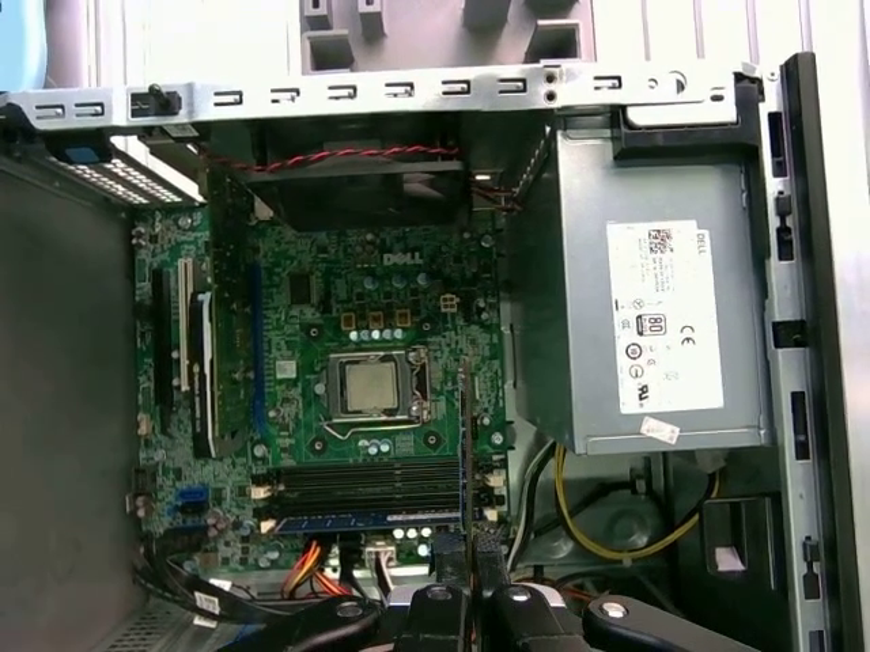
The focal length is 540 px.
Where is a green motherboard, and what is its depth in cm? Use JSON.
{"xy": [321, 376], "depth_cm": 35.4}
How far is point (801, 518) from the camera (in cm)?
20.6
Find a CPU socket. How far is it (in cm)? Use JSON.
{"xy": [375, 386], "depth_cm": 35.2}
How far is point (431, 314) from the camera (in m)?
0.359
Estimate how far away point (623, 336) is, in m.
0.219
